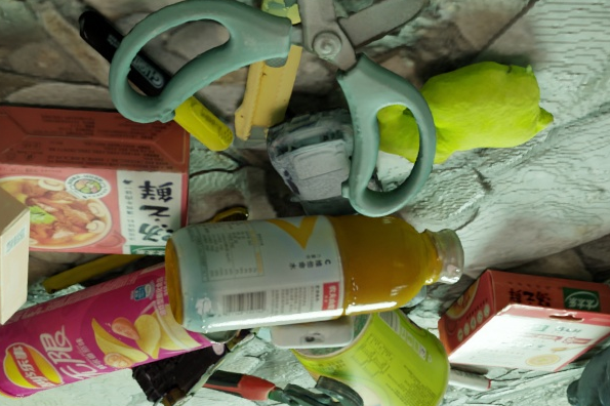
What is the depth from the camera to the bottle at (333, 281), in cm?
60.1
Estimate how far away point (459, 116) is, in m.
0.527
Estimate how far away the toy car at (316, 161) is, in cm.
57.9
